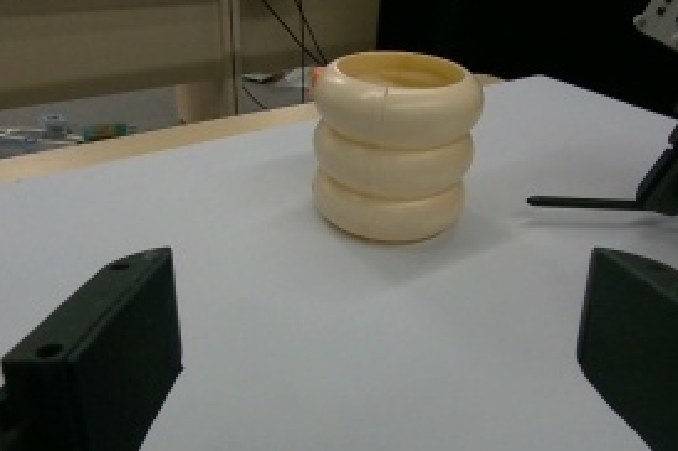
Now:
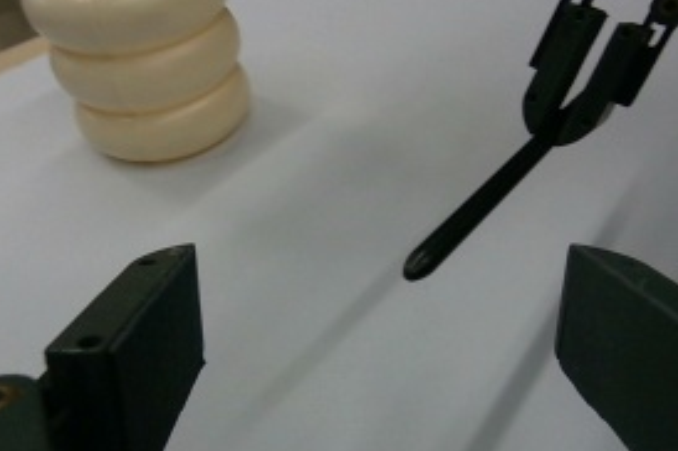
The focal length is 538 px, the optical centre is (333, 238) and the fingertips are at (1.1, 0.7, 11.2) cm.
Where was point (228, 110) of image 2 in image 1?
[443, 214]
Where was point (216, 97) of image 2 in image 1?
[435, 201]
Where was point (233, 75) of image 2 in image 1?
[455, 187]
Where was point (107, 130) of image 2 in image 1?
[338, 202]
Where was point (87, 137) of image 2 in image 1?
[317, 204]
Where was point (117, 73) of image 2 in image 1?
[370, 159]
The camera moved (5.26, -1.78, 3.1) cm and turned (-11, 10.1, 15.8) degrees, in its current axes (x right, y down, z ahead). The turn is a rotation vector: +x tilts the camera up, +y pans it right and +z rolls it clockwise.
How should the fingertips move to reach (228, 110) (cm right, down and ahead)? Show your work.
Match in image 1: (443, 214)
Lens distortion: small
Without the rotation = (443, 214) rotated by (11, -10.1, -15.8) degrees = (324, 94)
Parallax in x = 324 - 228 = 96 px
Pixels from centre = 324 - 333 = -9 px
Depth = (focal length * move right - pixels from centre * move ahead) / parallax = (538 * 5.26 - (-9) * 3.1) / 96 = (2829.88 - (-27.9)) / 96 = 2857.78 / 96 = 29.8 cm
Right of the camera = (x - centre x) * depth / focal length = (228 - 333) * 29.8 / 538 = -5.8 cm
Down from the camera = (y - centre y) * depth / focal length = (110 - 238) * 29.8 / 538 = -7.1 cm
Offset = (right, down, depth) - fingertips = (-5.8, -7.1, 29.8) - (1.1, 0.7, 11.2) = (-6.9, -7.8, 18.6) cm
Is that point where the fingertips would close? no
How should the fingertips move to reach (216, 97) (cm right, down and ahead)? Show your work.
Match in image 1: (435, 201)
Lens distortion: small
Without the rotation = (435, 201) rotated by (11, -10.1, -15.8) degrees = (313, 83)
Parallax in x = 313 - 216 = 97 px
Pixels from centre = 313 - 333 = -20 px
Depth = (focal length * move right - pixels from centre * move ahead) / parallax = (538 * 5.26 - (-20) * 3.1) / 97 = (2829.88 - (-62)) / 97 = 2891.88 / 97 = 29.8 cm
Right of the camera = (x - centre x) * depth / focal length = (216 - 333) * 29.8 / 538 = -6.5 cm
Down from the camera = (y - centre y) * depth / focal length = (97 - 238) * 29.8 / 538 = -7.8 cm
Offset = (right, down, depth) - fingertips = (-6.5, -7.8, 29.8) - (1.1, 0.7, 11.2) = (-7.6, -8.5, 18.6) cm
Is that point where the fingertips would close? no
